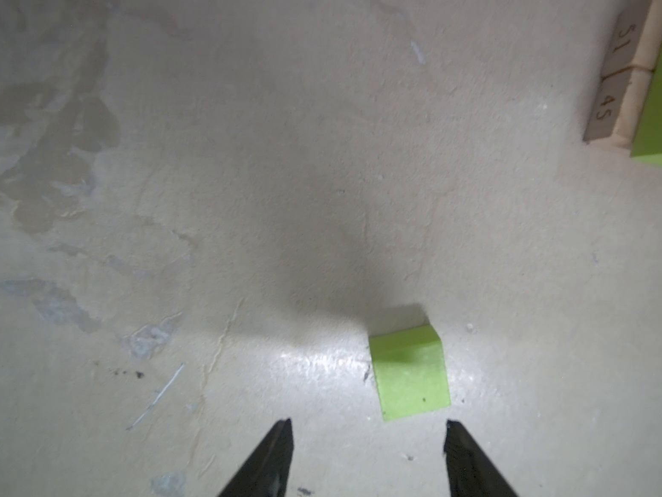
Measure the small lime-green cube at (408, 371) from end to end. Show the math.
Actual span ≈ 3.0 cm
Edge pixels: (375, 379), (445, 364)
Apparent span = √((445 − 375)² + (379 − 364)²) = 72 px
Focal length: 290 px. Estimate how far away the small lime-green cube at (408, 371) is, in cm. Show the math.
Depth = focal length × actual span / apparent span = 290 × 3.0 / 72 = 12.1 cm
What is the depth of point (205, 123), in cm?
11.4
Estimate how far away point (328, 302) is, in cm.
12.8
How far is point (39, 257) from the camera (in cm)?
11.7
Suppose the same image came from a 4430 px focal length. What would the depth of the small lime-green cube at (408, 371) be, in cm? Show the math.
Depth = focal length × actual span / apparent span = 4430 × 3.0 / 72 = 184.6 cm
